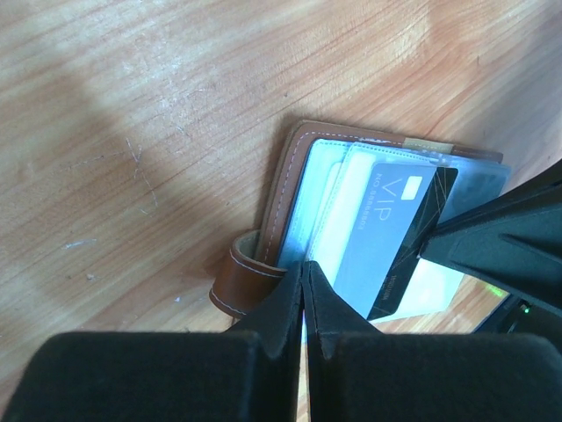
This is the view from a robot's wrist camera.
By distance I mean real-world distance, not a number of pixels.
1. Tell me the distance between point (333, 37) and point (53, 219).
95 mm
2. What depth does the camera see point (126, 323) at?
125 mm
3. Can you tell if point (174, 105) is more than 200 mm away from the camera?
no
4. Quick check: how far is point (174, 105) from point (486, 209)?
146 mm
